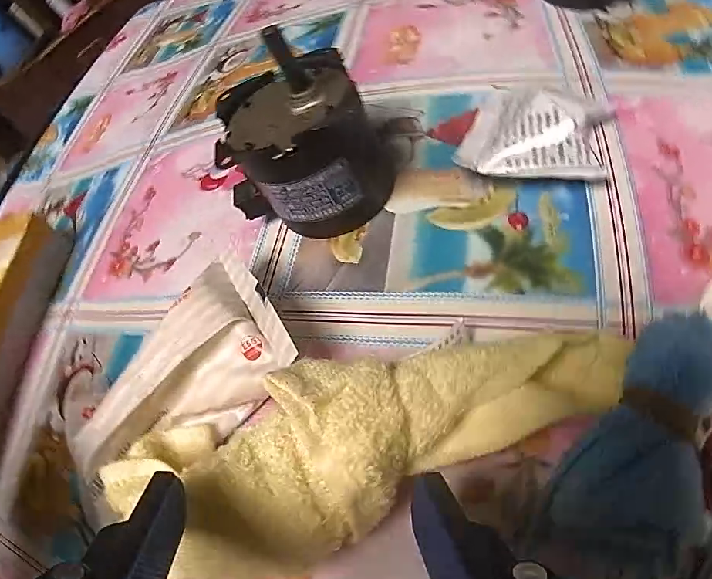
From the camera's point of view, how much farther is the spot at (16,106) than the spot at (503,66)? Tell me briefly.
=> Just about 1076 millimeters.
From the camera's point of view, how much farther is the spot at (446,51) than the spot at (300,299)? Tell me briefly.
=> Just about 66 millimeters.
From the camera's point of view, how much farther is the spot at (419,50) than the spot at (468,424)? Tell me briefly.
=> Just about 143 millimeters.
Where along the depth axis is the spot at (560,481), counting from the camera? Tell me briefly.
=> 115 millimeters.
